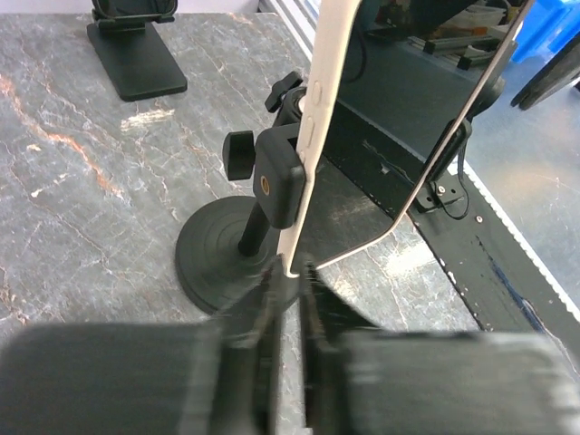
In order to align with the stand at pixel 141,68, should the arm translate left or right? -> Left
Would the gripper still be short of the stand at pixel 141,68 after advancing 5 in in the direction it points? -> Yes
